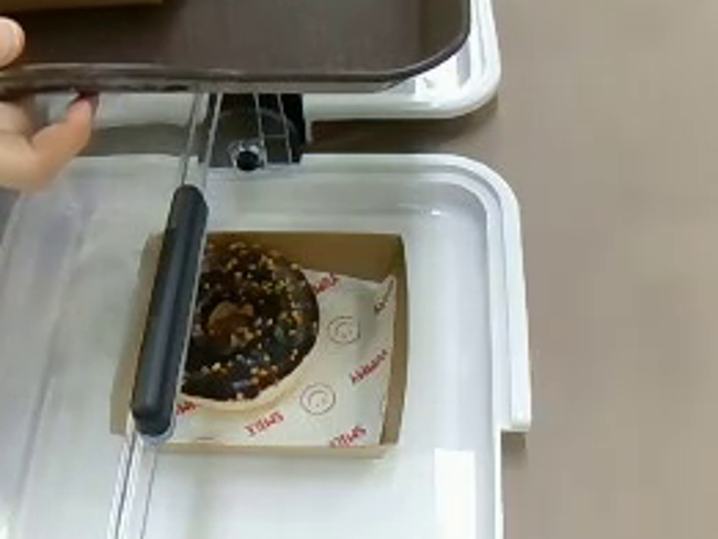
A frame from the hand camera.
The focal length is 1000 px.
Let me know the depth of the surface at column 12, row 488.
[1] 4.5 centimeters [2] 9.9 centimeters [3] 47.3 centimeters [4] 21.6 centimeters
3
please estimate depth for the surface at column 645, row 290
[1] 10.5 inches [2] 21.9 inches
2
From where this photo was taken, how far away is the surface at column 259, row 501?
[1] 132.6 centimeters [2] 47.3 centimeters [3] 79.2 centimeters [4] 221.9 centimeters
2
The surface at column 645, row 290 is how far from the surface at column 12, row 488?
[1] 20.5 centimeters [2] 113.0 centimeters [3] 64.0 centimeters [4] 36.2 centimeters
4
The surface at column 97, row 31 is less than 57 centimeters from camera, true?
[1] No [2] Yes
2
